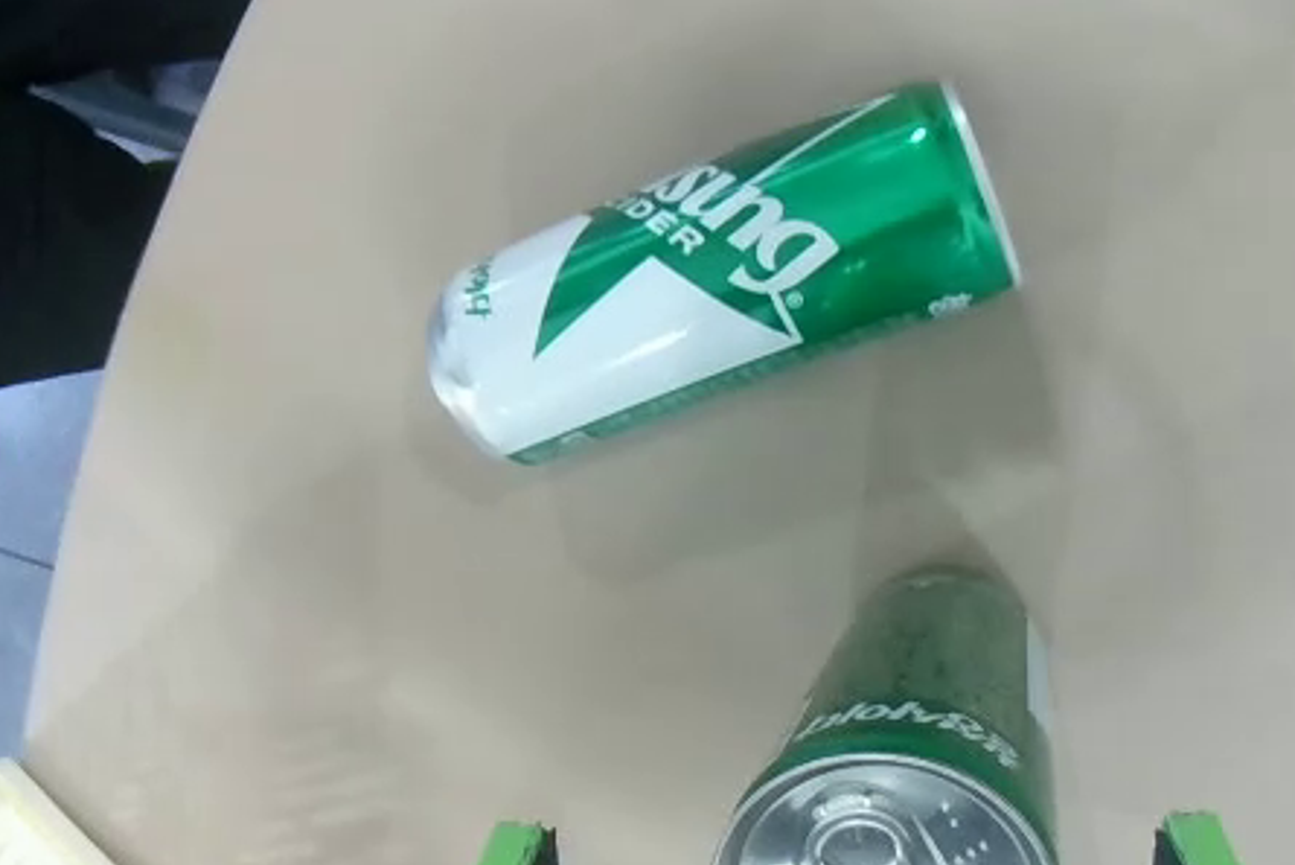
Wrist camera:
Does the can at (854, 225) come in wider than 10 cm?
Answer:
No
To be horizontally centred in the wrist-camera photo, does the can at (854, 225) need to move right or left?
Answer:
Left
